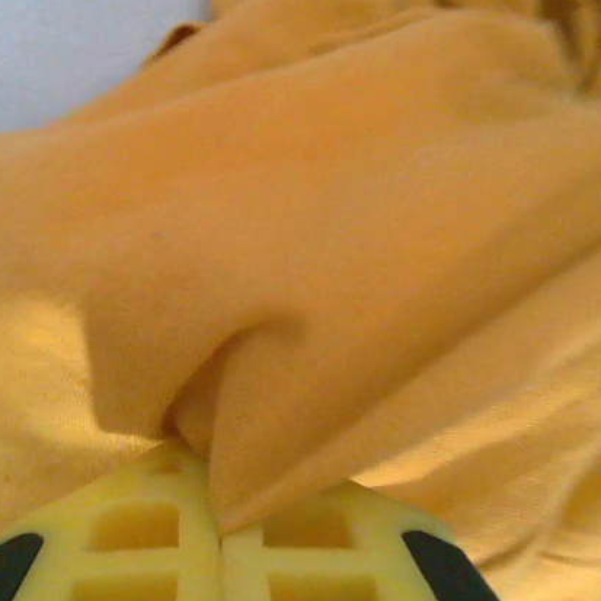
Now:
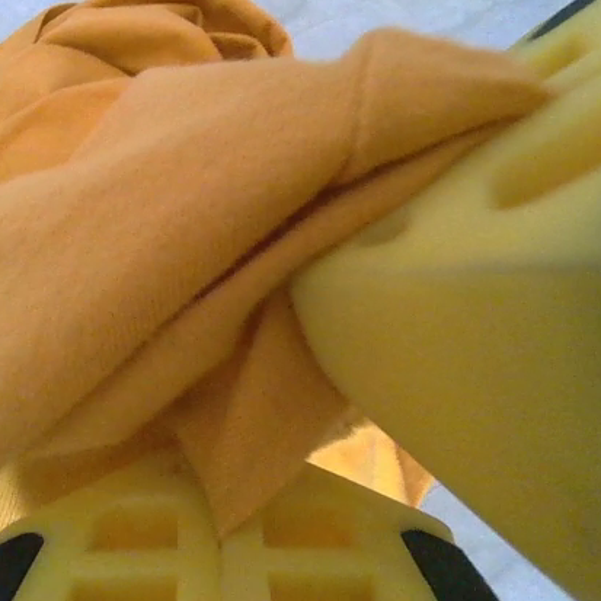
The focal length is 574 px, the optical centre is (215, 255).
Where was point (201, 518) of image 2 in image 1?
moved
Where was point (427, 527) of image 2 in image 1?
on the gripper
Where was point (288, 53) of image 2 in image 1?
out of view
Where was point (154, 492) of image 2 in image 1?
moved
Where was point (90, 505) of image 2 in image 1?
on the gripper
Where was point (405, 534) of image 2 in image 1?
on the gripper
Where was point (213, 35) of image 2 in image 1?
out of view
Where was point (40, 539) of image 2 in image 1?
on the gripper
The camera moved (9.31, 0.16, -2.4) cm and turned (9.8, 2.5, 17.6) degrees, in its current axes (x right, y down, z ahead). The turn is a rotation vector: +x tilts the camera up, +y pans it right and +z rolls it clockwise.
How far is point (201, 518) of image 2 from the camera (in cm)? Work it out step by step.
Match in image 1: it moved, so can't triangulate
Depth by eye ~ 6.7 cm
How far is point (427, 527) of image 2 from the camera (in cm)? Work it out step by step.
Match in image 1: it moves with the camera, so can't triangulate
Depth by eye ~ 6.5 cm
